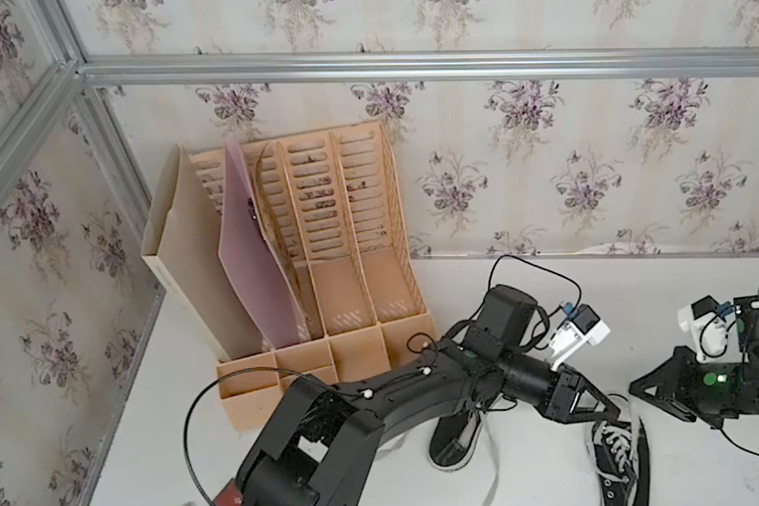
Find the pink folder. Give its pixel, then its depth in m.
(278, 319), 0.971 m
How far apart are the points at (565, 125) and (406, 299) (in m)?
0.39
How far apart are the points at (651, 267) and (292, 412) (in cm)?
86.3
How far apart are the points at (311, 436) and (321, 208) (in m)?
0.64
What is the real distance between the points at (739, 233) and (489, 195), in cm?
48.1
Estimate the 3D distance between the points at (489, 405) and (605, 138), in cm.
48.0
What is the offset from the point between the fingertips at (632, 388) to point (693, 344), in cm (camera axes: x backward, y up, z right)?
8.5, 5.8, 4.8
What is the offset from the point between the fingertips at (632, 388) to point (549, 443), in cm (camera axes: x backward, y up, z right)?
-15.0, -9.6, -8.5
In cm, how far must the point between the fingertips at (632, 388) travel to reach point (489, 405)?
23.9
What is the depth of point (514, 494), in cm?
93.4
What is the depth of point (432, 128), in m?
1.07
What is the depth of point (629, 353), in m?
1.10
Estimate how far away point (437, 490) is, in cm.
94.2
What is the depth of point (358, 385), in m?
0.61
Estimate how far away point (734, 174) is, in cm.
115.4
